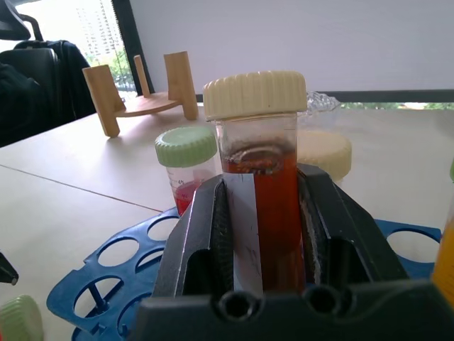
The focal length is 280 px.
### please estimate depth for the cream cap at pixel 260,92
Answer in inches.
3.0 in

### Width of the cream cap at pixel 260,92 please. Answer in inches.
0.5 in

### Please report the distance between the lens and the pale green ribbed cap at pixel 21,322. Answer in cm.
17.9 cm

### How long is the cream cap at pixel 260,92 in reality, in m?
0.030 m

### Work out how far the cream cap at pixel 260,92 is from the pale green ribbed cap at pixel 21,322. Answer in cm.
21.0 cm

